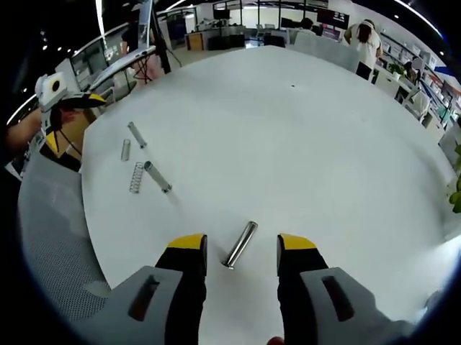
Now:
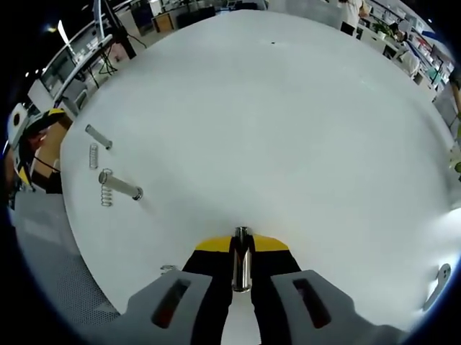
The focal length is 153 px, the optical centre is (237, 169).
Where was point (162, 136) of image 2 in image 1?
[194, 148]
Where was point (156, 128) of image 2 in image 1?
[190, 140]
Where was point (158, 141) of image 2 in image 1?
[191, 151]
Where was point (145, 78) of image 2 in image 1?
[180, 95]
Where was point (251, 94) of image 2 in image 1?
[269, 128]
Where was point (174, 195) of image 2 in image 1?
[199, 193]
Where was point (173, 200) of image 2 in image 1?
[198, 197]
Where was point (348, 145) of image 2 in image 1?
[340, 175]
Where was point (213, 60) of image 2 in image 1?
[241, 93]
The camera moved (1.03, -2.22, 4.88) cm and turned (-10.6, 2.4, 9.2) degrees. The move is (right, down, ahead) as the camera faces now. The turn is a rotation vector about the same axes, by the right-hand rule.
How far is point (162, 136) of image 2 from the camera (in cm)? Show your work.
Same point in image 1: (194, 148)
Lens distortion: too large to triangulate
Depth ≈ 17.7 cm
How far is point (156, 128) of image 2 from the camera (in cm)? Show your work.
Same point in image 1: (190, 140)
Lens distortion: too large to triangulate
Depth ≈ 18.4 cm
